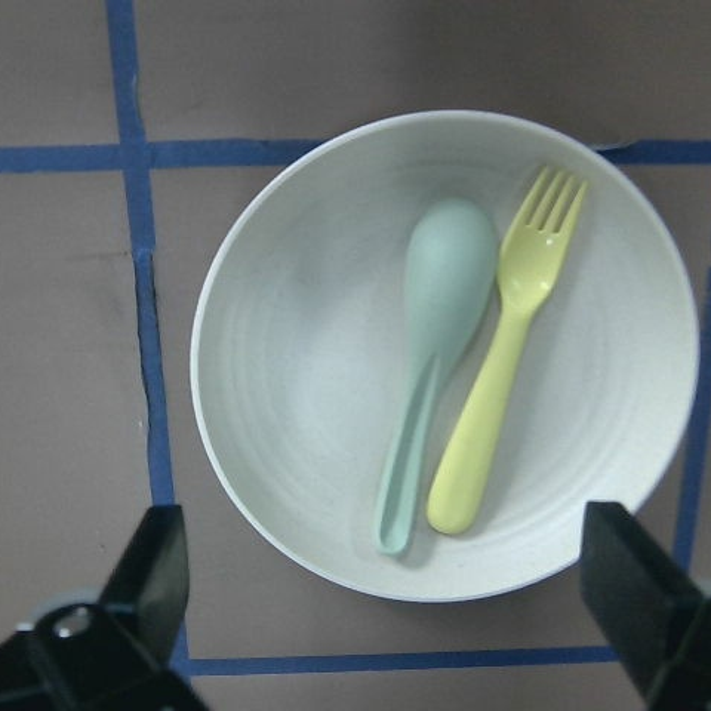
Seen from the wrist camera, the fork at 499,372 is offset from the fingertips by 54 mm right.
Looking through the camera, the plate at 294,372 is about 292 mm away.
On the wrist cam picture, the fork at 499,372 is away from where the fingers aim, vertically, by 4 mm up.
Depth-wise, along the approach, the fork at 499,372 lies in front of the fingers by 132 mm.
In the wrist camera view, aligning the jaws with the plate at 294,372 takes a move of 31 mm left and 2 mm up.
